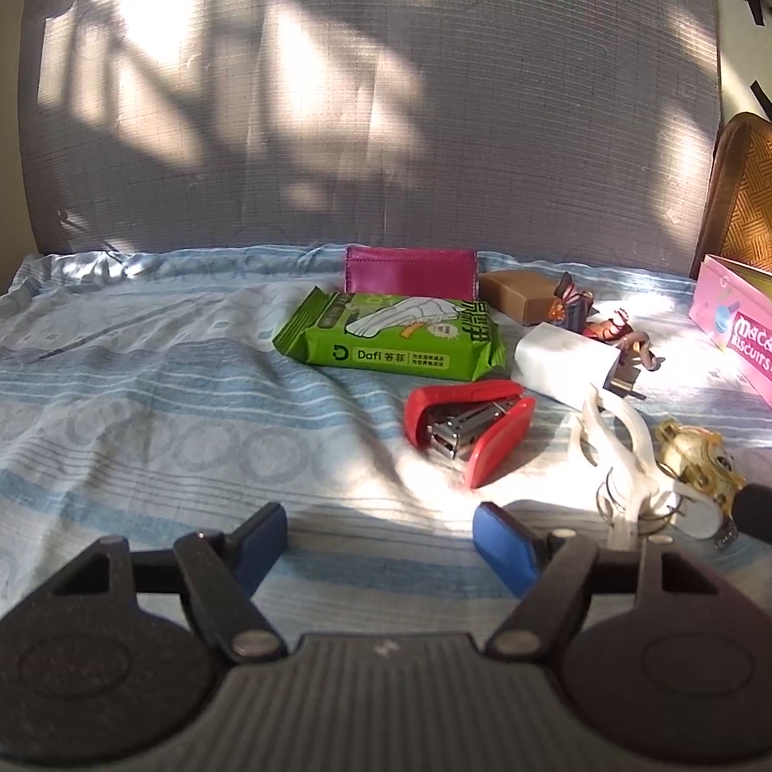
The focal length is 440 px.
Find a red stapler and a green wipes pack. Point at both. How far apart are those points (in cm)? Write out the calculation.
Red stapler: at (480, 421), depth ~ 18.5 cm
Green wipes pack: at (394, 333), depth ~ 24.2 cm
Offset across the image ~ 5.9 cm
Depth offset = 24.2 - 18.5 = 5.7 cm
Distance = sqrt(offset across the image**2 + depth offset**2) = sqrt(5.9**2 + 5.7**2) = 8.2 cm
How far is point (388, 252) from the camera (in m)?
0.31
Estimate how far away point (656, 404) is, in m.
0.23
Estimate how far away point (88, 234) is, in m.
0.39
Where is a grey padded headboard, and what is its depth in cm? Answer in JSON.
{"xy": [555, 129], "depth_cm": 33.0}
